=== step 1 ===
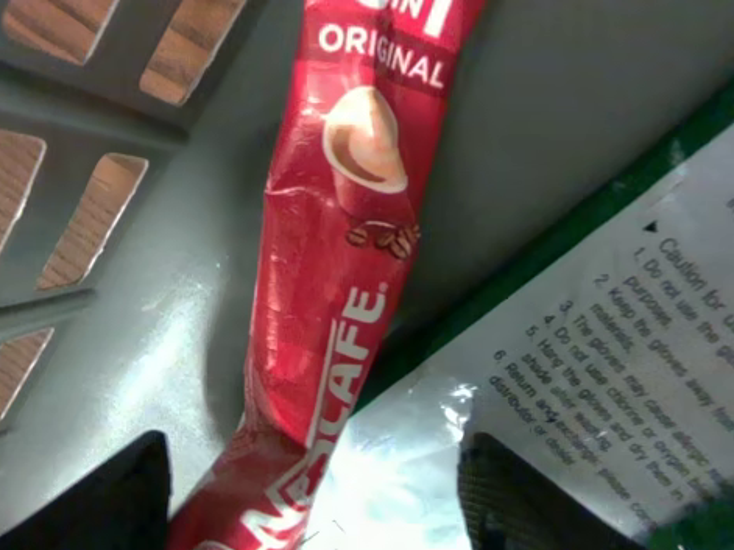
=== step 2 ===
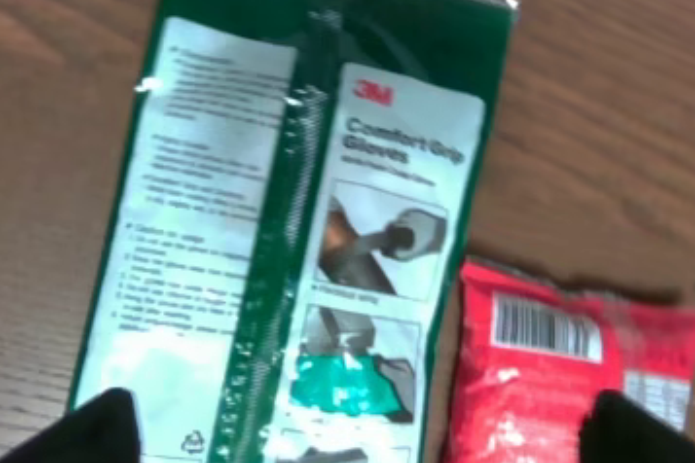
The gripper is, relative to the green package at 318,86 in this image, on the right.
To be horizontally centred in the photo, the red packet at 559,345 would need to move left.
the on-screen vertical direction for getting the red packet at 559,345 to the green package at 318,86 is up
